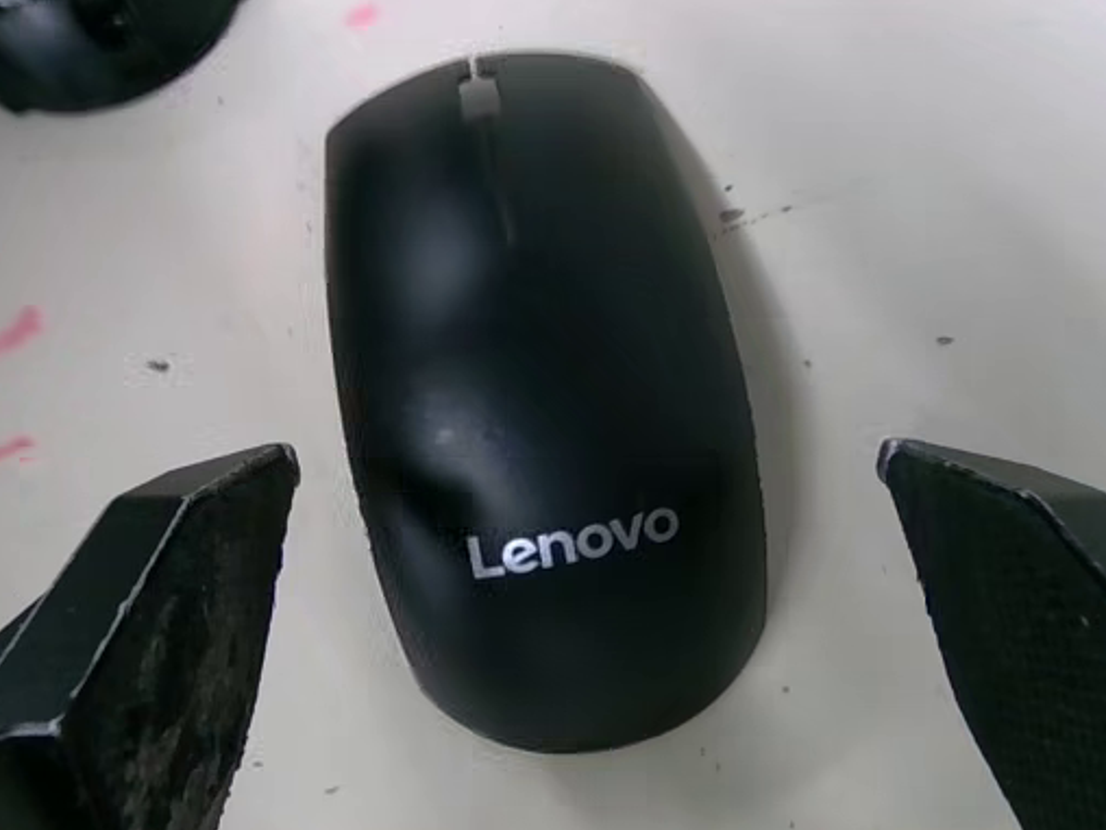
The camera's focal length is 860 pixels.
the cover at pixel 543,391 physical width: 0.059 metres
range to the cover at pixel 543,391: 0.117 metres
